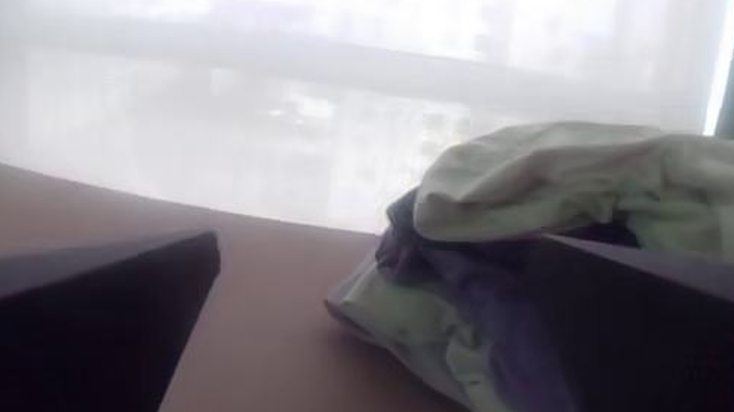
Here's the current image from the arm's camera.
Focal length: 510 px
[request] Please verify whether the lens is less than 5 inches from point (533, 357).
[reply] No
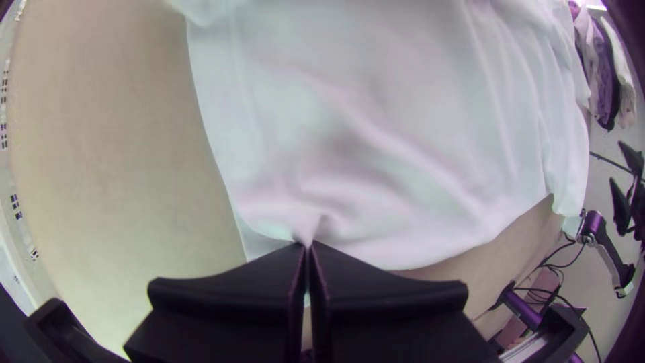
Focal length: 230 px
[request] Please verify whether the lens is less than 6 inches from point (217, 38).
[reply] Yes
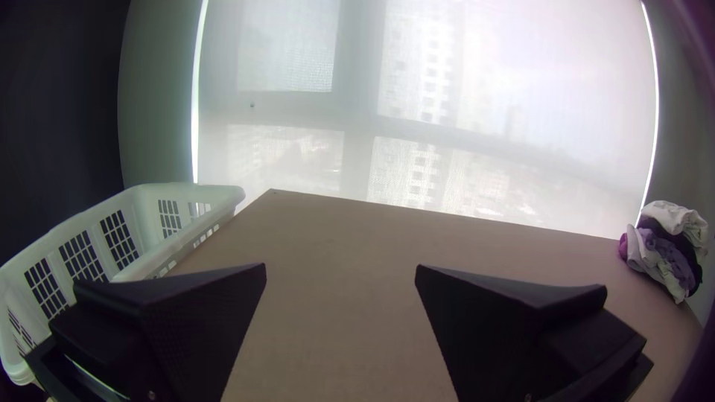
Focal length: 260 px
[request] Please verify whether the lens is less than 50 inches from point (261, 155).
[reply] Yes
